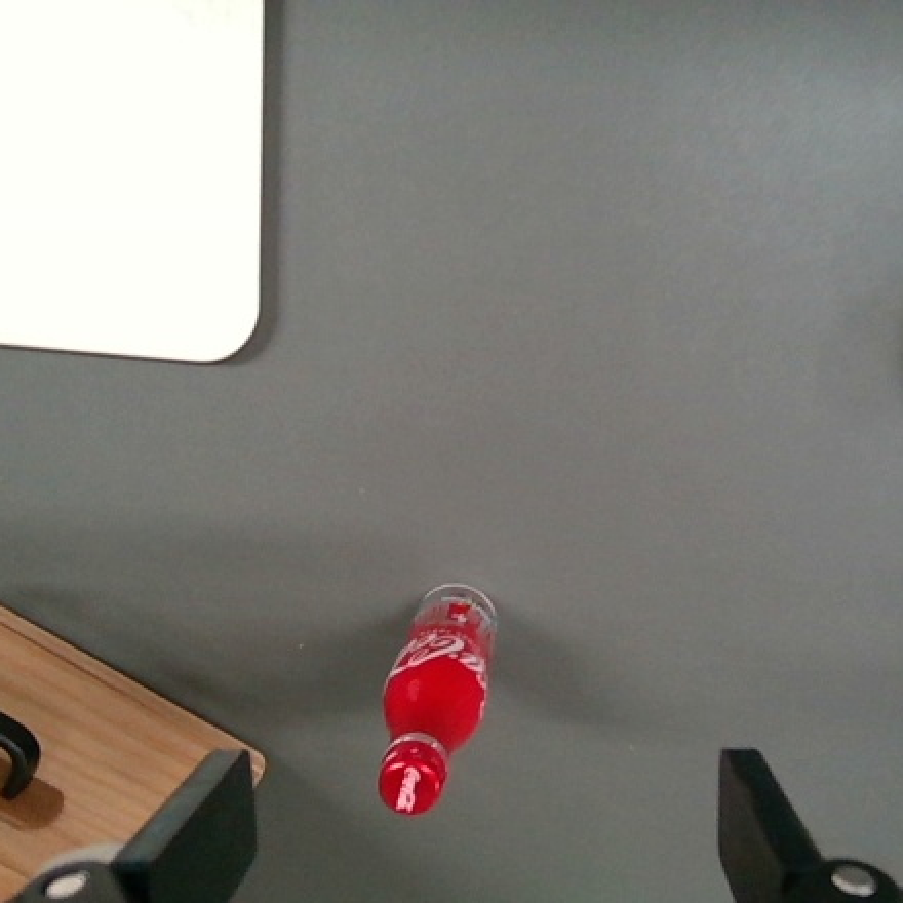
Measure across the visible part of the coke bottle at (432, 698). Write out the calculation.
Physical size ≈ 5.0 cm
Edges: (384, 692), (483, 706)
Size in pixels = √((483 − 384)² + (706 − 692)²) = 100 px
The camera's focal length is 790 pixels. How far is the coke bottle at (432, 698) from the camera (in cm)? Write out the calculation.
Depth = focal length × physical size ÷ size in pixels = 790 × 5.0 ÷ 100 = 39.5 cm
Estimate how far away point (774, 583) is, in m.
0.500
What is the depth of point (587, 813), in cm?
53.9
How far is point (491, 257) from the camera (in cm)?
45.3
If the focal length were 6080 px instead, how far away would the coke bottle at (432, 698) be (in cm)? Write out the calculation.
Depth = focal length × physical size ÷ size in pixels = 6080 × 5.0 ÷ 100 = 304.0 cm
